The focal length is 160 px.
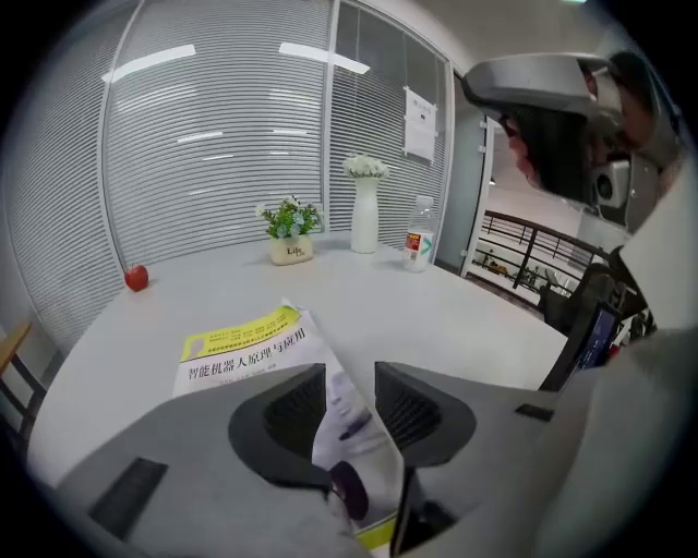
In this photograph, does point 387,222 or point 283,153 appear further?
point 387,222

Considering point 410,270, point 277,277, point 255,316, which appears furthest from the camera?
point 410,270

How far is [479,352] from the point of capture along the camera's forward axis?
0.589 ft

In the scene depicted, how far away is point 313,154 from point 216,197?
509 mm

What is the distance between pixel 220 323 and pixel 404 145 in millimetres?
1317

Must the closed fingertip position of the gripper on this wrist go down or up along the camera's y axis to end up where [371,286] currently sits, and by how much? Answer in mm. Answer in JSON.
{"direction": "up", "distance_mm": 40}

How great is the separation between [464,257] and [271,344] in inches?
103.77

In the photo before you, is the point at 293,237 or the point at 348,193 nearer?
the point at 293,237

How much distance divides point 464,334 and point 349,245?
506mm

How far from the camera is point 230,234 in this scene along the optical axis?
671 millimetres

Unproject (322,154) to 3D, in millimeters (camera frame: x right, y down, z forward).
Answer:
(-143, -637, 707)

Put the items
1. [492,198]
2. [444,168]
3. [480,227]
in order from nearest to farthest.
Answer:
[444,168], [480,227], [492,198]

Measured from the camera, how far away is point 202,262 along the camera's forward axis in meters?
0.483

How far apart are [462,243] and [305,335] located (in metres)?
2.566

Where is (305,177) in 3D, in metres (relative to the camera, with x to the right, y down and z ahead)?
(-0.226, -0.522, 0.738)

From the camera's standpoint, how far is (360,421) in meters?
0.113

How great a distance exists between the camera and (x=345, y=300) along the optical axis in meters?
0.296

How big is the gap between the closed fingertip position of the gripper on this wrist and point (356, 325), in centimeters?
12.7

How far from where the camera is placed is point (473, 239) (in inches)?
76.07

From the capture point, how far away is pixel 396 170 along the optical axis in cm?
95.8

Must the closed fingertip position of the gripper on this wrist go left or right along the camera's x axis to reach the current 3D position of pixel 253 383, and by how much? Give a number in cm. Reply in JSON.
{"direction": "left", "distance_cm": 6.0}

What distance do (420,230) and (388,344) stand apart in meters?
0.294

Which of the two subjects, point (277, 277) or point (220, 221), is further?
point (220, 221)

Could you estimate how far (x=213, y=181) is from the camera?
533 millimetres

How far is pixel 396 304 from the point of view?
11.20 inches

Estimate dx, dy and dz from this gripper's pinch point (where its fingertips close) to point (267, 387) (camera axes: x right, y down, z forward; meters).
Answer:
(-0.050, 0.002, -0.040)

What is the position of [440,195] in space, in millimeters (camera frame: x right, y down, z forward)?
(795, -753, 1266)
